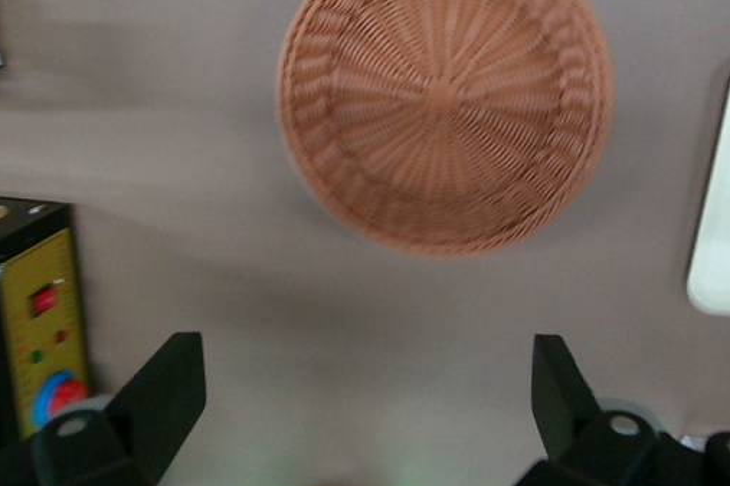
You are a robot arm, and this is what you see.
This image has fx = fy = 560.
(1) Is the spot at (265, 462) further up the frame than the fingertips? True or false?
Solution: False.
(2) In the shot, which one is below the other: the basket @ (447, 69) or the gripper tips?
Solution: The gripper tips.
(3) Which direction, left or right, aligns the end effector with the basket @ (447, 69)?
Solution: right
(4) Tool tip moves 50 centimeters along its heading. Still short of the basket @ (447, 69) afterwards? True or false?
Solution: False.
